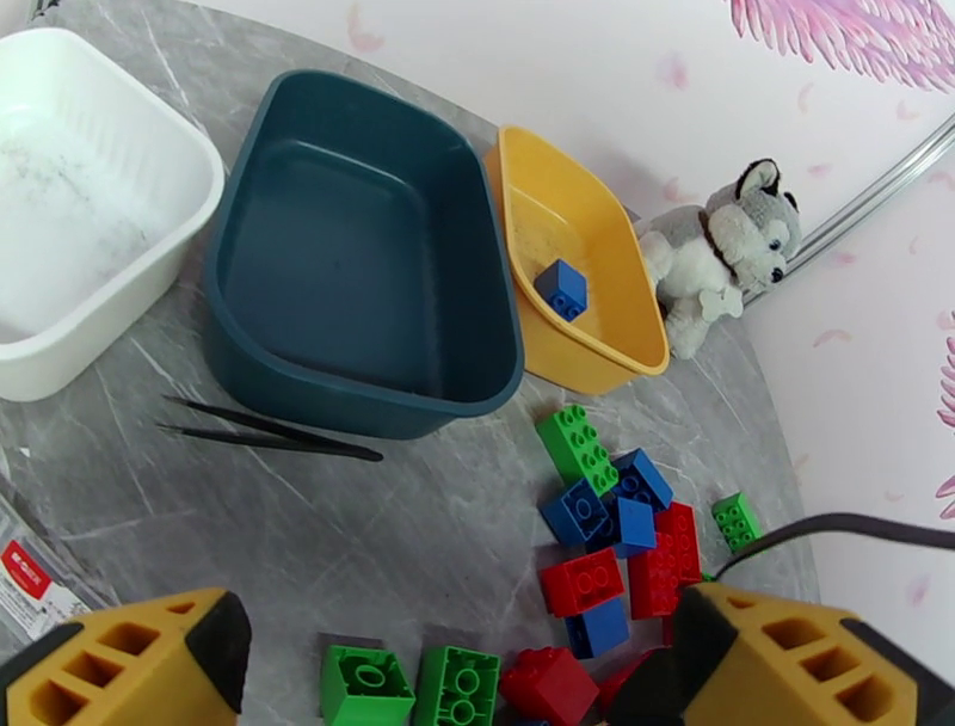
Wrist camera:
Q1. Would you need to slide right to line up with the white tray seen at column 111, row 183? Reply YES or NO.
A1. NO

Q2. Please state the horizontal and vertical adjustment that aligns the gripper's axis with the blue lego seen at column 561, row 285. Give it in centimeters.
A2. Move the gripper 7.3 cm right and 2.9 cm down.

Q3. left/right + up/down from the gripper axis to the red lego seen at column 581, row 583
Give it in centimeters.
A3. The in-plane displacement from the gripper axis to the red lego seen at column 581, row 583 amounts to 6.7 cm right and 15.1 cm down.

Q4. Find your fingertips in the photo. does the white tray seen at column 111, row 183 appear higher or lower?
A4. The white tray seen at column 111, row 183 is higher in the photo.

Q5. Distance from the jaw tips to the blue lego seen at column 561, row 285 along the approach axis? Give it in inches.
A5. 12.0 in ahead.

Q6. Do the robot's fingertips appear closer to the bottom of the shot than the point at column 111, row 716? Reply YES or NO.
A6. NO.

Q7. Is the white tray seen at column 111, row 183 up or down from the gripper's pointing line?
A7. It's up in the gripper's frame.

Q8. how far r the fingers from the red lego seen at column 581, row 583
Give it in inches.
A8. That's about 8.2 in.

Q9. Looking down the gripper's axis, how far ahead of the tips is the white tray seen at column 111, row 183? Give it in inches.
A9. About 7.6 in, forward only.

